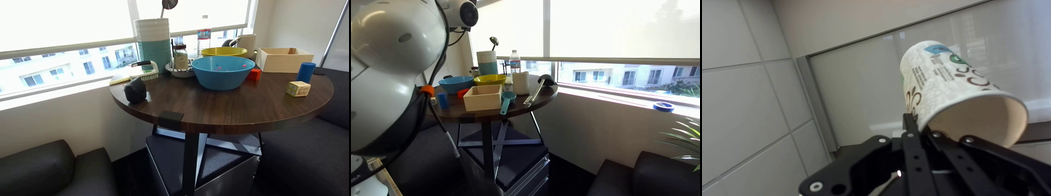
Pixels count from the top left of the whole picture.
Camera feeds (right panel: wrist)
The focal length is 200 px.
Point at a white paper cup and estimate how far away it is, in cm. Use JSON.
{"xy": [941, 79], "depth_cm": 14.7}
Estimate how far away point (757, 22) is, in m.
1.296
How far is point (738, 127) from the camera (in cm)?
105.0
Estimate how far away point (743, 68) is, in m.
1.137
